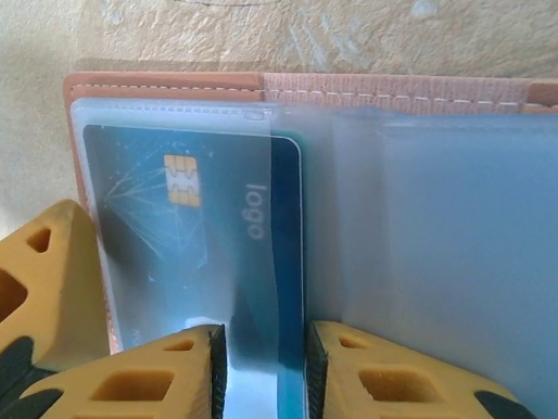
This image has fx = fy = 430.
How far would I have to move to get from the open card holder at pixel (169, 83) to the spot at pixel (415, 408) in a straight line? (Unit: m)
0.078 m.

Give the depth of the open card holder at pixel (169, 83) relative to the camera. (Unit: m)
0.093 m.

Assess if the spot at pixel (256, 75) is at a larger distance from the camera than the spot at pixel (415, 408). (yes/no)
Yes.

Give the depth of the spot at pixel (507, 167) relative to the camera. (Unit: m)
0.063 m.

